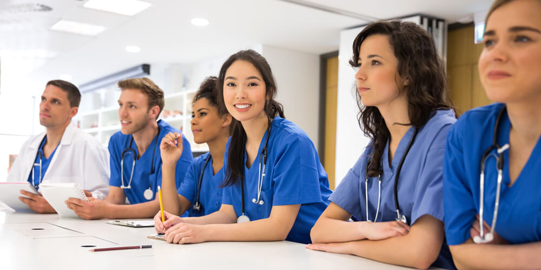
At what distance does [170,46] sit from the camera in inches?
256

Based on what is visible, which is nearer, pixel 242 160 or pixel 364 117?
pixel 364 117

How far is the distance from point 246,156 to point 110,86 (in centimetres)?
774

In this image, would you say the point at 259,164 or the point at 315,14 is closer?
the point at 259,164

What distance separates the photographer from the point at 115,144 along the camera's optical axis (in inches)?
117

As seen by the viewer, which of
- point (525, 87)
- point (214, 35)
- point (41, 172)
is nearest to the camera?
point (525, 87)

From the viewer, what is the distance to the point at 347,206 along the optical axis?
1614 millimetres

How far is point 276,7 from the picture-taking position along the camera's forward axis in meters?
4.73

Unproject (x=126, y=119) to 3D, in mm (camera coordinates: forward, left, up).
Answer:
(2828, 852, 91)

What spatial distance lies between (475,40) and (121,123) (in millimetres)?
3471

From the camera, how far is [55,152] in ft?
10.0

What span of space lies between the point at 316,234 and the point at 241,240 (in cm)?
28

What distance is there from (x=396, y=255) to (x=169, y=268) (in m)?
0.59

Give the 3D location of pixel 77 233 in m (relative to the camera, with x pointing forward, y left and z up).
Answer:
(1.87, 0.76, -0.39)

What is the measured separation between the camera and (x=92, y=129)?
9.30m

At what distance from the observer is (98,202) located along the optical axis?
2412mm

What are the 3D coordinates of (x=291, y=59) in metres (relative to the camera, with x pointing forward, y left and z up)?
(6.51, -0.29, 1.04)

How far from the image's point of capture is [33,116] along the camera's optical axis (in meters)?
11.5

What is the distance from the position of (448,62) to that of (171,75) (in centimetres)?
424

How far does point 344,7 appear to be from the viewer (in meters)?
4.71

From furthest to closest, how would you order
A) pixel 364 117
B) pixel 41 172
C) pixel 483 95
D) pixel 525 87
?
pixel 483 95
pixel 41 172
pixel 364 117
pixel 525 87

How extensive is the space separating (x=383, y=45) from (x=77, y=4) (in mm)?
3957
